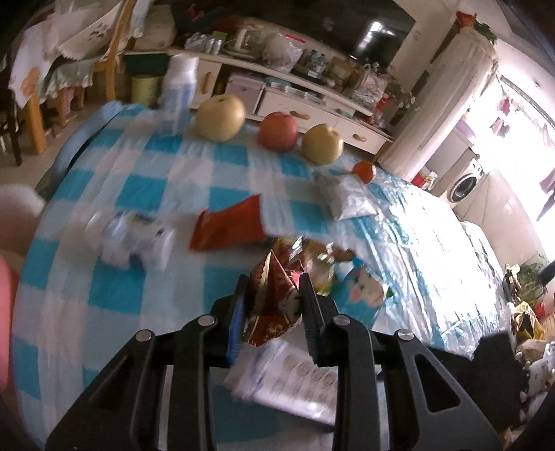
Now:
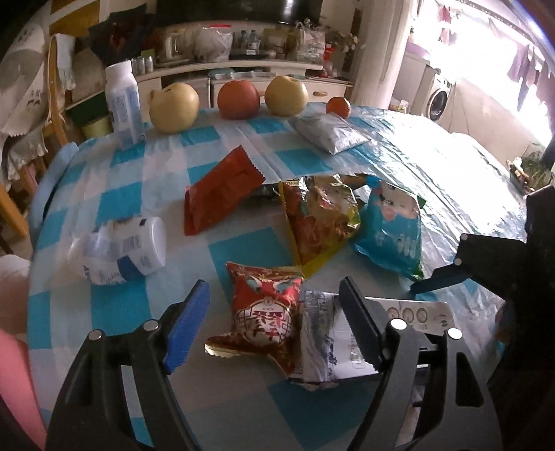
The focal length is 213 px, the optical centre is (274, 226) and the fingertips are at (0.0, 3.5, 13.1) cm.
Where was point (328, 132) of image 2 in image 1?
[342, 198]
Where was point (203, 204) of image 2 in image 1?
[212, 233]
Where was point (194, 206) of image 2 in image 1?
[204, 230]
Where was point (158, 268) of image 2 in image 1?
[158, 270]
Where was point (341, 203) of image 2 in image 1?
[318, 276]
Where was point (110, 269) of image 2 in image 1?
[121, 256]
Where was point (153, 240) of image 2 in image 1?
[163, 250]
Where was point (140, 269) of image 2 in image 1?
[145, 265]
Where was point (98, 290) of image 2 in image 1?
[103, 265]
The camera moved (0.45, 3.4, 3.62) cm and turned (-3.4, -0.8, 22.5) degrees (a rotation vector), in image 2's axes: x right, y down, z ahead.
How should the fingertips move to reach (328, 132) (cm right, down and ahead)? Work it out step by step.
Match in image 1: (342, 198)
Lens distortion: too large to triangulate
Estimated depth ≈ 27.5 cm
Right of the camera ≈ 7.7 cm
Down from the camera ≈ -13.4 cm
From the fingertips = (right, down, depth) − fingertips = (7.7, -13.4, 27.5) − (0.0, 3.5, 13.1) = (7.7, -16.9, 14.4) cm
Between the fingers? no
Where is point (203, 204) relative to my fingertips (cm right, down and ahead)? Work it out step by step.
Match in image 1: (212, 233)
Lens distortion: small
With the camera's turn undone = (212, 233) rotated by (3.4, 0.8, -22.5) degrees = (220, 243)
Disparity in y = 243 − 204 = 39 px
Pixels from centre = 243 − 226 = 17 px
Depth = (focal length × move down − pixels from centre × move ahead) / disparity = (213 × 3.4 − 17 × 3.62) / 39 = (724.2 − 61.54) / 39 = 662.66 / 39 = 17.0 cm
Right of the camera ≈ -5.9 cm
Down from the camera ≈ -1.8 cm
From the fingertips = (right, down, depth) − fingertips = (-5.9, -1.8, 17.0) − (0.0, 3.5, 13.1) = (-5.9, -5.3, 3.9) cm
Between the fingers? no
